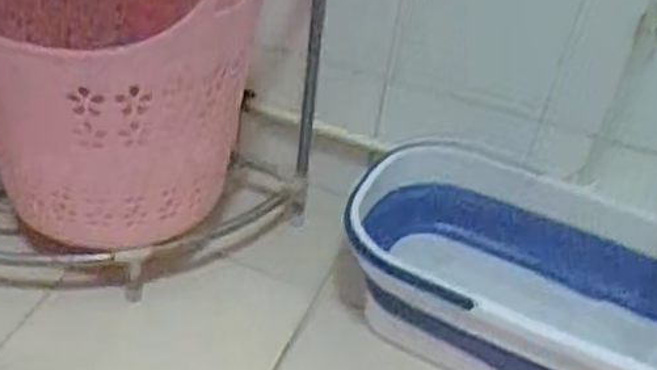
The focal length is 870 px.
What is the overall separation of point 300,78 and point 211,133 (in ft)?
0.941

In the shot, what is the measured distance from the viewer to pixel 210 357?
1.097 m

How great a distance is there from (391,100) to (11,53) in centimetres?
48.0

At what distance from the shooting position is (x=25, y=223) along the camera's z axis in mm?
1030

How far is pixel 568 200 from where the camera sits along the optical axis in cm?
107.5

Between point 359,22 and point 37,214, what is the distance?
45.8 centimetres

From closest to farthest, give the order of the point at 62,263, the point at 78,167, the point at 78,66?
the point at 78,66 → the point at 78,167 → the point at 62,263

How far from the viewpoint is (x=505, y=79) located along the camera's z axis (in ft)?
3.574

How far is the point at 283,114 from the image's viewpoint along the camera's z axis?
1.250 m

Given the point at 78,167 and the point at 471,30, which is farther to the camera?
the point at 471,30

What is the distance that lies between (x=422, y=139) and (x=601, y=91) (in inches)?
8.24

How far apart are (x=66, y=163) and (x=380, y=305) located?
39.3 cm

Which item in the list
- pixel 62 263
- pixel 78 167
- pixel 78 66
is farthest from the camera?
pixel 62 263

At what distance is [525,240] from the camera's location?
3.538 ft

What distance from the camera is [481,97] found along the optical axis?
3.573 ft

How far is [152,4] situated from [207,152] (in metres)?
0.182

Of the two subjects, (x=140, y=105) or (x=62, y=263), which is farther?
(x=62, y=263)

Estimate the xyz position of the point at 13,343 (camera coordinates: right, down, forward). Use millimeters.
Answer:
(-403, 201, 1066)

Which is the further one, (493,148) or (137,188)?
(493,148)

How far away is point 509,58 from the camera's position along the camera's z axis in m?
1.100

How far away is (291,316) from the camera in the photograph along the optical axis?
1.098m

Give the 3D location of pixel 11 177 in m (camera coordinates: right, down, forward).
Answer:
(-0.378, -0.009, 1.007)

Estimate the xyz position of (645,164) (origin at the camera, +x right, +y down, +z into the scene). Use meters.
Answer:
(0.373, -0.021, 1.076)
